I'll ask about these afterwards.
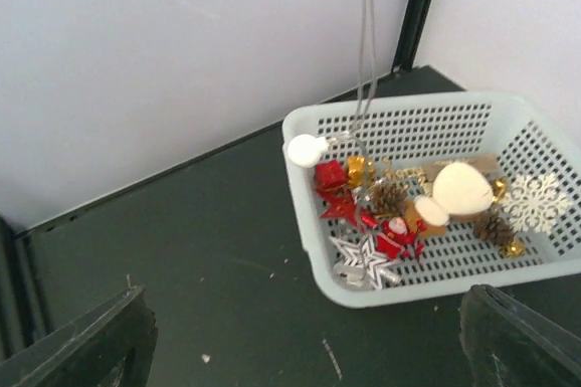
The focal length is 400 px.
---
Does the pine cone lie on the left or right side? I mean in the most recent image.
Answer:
right
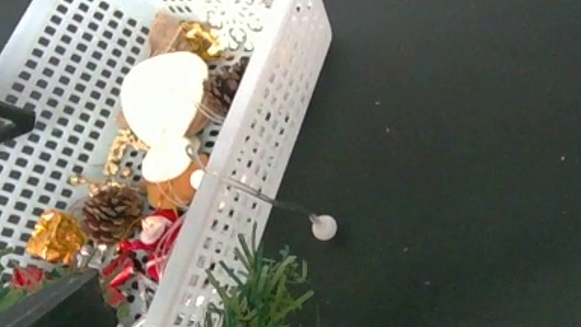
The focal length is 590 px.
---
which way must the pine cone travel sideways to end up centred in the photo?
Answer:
right
